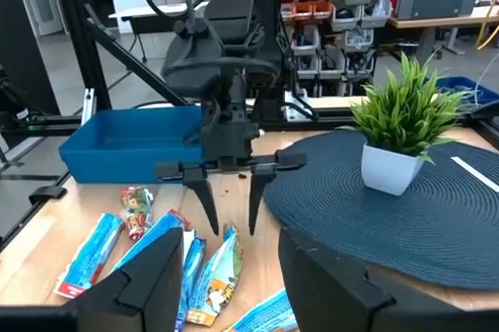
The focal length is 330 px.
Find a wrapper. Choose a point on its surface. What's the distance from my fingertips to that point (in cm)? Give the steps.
Where the fingertips would meet: pixel (232, 240), depth ≈ 10.9 cm
Wrapper: pixel (215, 283), depth ≈ 35.0 cm
Forward = object depth − fingertip depth = 35.0 − 10.9 = 24.1 cm
Right of the fingertips ≈ 0.5 cm
Down from the fingertips ≈ 8.7 cm
Straight-line distance = √(forward² + right² + down²) = √(24.1² + 0.5² + 8.7²) = 25.6 cm
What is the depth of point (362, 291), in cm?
6.5
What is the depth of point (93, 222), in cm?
48.3
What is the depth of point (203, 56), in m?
0.319
